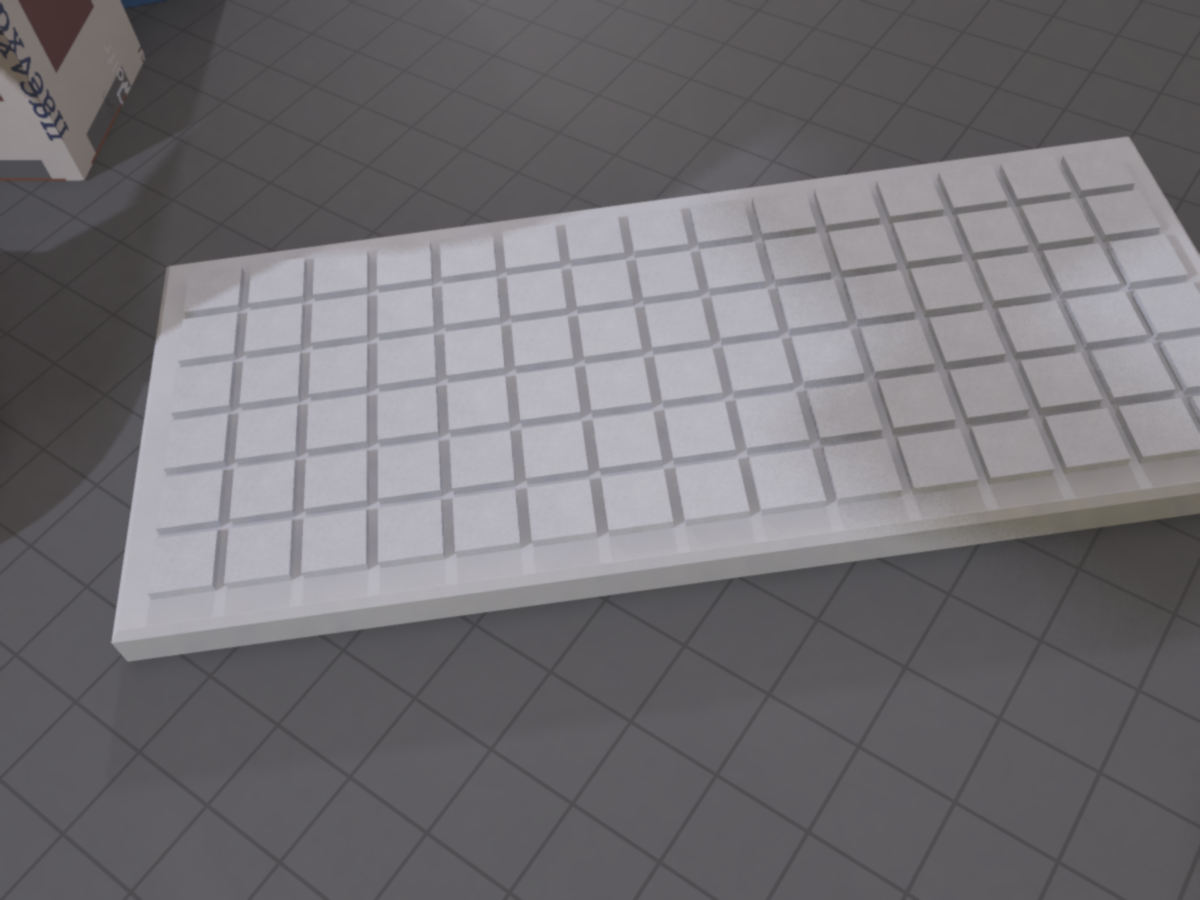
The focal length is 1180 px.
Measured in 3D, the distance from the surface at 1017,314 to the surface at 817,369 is 2 inches.
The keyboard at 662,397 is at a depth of 12 inches.
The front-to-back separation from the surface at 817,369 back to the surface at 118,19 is 5 inches.
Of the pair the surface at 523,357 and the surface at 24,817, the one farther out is the surface at 523,357.
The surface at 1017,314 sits 13 inches from the camera.
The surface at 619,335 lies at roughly 13 inches from the camera.
